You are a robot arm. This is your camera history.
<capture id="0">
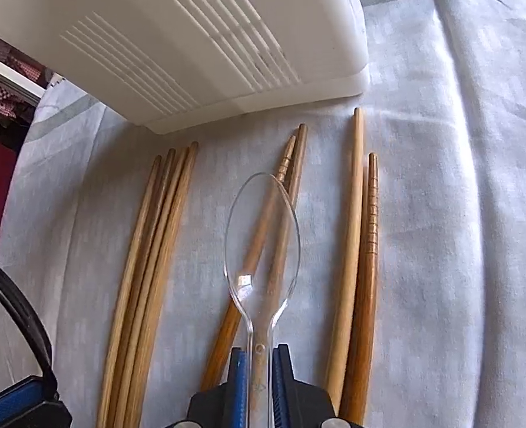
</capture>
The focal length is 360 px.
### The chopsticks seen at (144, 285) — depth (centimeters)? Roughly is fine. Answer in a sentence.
In camera coordinates, the chopsticks seen at (144, 285) have a depth of 17 centimeters.

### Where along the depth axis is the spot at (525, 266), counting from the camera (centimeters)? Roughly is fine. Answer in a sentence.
The spot at (525, 266) lies at roughly 11 centimeters from the camera.

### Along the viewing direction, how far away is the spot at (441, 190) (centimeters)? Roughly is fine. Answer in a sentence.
The range from the camera to the spot at (441, 190) is 13 centimeters.

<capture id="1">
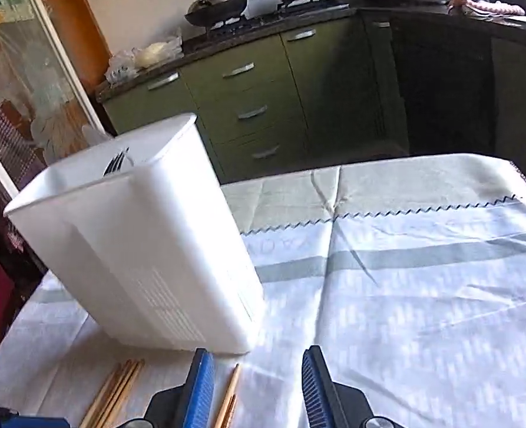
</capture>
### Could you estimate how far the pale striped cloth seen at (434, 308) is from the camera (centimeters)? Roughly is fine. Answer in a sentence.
The z-distance from the camera to the pale striped cloth seen at (434, 308) is 22 centimeters.

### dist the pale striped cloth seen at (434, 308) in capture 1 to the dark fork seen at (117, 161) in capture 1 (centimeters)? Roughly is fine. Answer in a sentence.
The distance from the pale striped cloth seen at (434, 308) in capture 1 to the dark fork seen at (117, 161) in capture 1 is 23 centimeters.

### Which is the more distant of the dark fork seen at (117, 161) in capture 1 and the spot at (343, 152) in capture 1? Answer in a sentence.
Comparing the spot at (343, 152) in capture 1 and the dark fork seen at (117, 161) in capture 1, the more distant object is the spot at (343, 152) in capture 1.

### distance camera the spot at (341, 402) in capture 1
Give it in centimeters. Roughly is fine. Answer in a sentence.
The spot at (341, 402) in capture 1 lies at roughly 8 centimeters from the camera.

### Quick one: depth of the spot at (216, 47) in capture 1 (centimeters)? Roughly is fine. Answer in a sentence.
The camera sees the spot at (216, 47) in capture 1 at a depth of 148 centimeters.

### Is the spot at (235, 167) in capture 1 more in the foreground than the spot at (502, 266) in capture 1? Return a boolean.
False

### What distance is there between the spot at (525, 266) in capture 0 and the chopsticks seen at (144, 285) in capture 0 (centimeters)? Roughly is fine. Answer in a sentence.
distance from the spot at (525, 266) in capture 0 to the chopsticks seen at (144, 285) in capture 0 is roughly 17 centimeters

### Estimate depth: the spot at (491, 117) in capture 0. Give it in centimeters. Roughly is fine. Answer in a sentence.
The estimated depth of the spot at (491, 117) in capture 0 from the camera is 13 centimeters.

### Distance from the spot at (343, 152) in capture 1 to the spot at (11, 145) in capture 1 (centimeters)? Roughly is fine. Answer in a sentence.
The segment joining the spot at (11, 145) in capture 1 and the spot at (343, 152) in capture 1 has a length of 151 centimeters.

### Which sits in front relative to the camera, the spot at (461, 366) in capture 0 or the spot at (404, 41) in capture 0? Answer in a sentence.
Weighing the spot at (461, 366) in capture 0 against the spot at (404, 41) in capture 0 for camera distance, the nearer is the spot at (461, 366) in capture 0.

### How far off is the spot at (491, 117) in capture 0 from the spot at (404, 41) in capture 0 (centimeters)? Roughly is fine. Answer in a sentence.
The segment joining the spot at (404, 41) in capture 0 and the spot at (491, 117) in capture 0 has a length of 6 centimeters.

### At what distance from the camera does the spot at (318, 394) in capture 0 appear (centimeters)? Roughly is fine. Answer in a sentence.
The distance between the camera and the spot at (318, 394) in capture 0 comes out to 9 centimeters.

